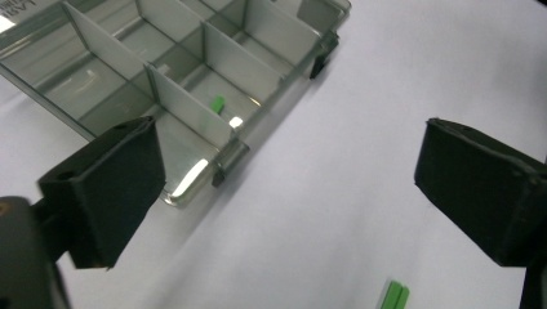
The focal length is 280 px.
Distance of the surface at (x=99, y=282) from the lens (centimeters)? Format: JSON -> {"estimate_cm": 14.8}
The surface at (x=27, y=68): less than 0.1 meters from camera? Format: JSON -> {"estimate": false}
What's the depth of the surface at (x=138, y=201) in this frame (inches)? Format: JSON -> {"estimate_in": 3.0}
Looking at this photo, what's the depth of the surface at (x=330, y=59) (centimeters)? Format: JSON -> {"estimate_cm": 24.8}
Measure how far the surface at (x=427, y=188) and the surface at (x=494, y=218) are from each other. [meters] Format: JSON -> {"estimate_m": 0.021}
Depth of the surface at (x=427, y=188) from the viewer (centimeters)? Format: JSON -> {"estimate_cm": 8.5}
